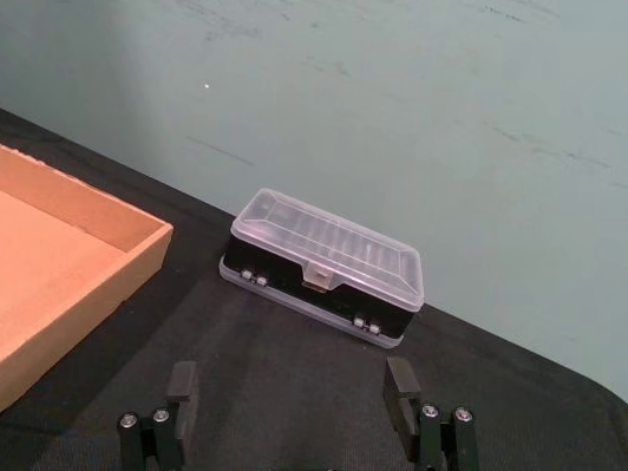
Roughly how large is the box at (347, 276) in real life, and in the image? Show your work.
Real span ≈ 15.0 cm
Edges: (232, 227), (420, 307)
Apparent span = sqrt((420 - 232)^2 + (307 - 227)^2) = 204 px
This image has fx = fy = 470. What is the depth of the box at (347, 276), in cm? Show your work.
Depth = focal length * real span / apparent span = 470 * 15.0 / 204 = 34.6 cm
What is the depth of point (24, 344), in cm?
20.8
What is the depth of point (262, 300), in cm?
36.2
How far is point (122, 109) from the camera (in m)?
0.774
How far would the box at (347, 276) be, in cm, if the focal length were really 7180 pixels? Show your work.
Depth = focal length * real span / apparent span = 7180 * 15.0 / 204 = 527.9 cm
